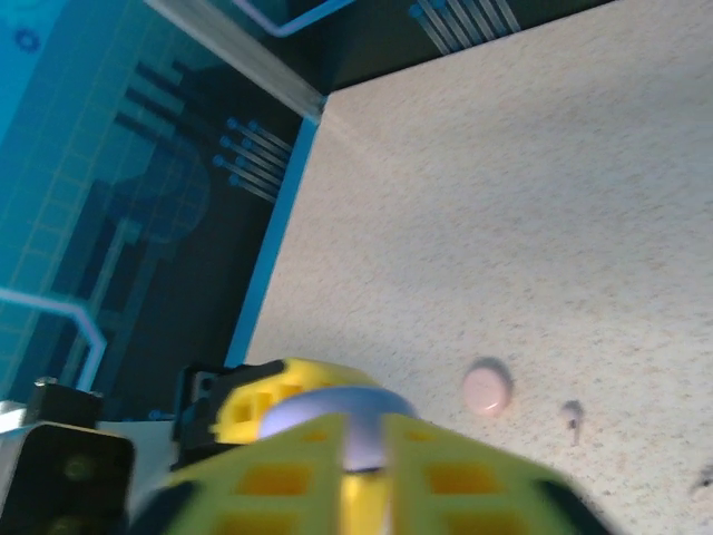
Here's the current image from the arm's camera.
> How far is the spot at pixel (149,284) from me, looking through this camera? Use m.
0.705 meters from the camera.
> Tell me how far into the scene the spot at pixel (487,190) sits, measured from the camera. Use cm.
The camera is 52.6 centimeters from the spot at pixel (487,190).
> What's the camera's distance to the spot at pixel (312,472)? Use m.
Roughly 0.067 meters.
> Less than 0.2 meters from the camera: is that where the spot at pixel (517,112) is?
No
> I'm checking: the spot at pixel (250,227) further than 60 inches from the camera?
No
